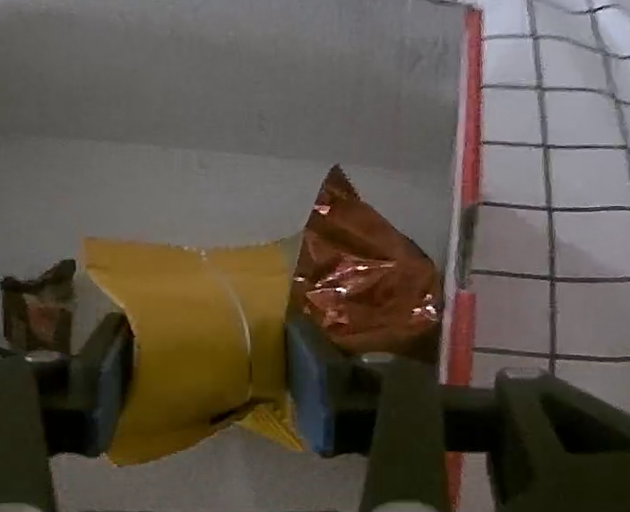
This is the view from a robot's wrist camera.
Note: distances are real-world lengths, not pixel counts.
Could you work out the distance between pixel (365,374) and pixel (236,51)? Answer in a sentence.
Taking depth into account, pixel (365,374) and pixel (236,51) are 216 mm apart.
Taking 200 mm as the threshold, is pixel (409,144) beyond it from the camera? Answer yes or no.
Yes
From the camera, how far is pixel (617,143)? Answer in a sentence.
In camera coordinates, pixel (617,143) has a depth of 335 mm.
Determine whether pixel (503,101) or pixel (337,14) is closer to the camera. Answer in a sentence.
Of pixel (503,101) and pixel (337,14), the shallower in depth is pixel (337,14).
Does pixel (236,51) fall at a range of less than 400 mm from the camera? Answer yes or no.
Yes
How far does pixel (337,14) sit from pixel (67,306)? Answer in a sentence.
The real-world distance between pixel (67,306) and pixel (337,14) is approximately 169 mm.
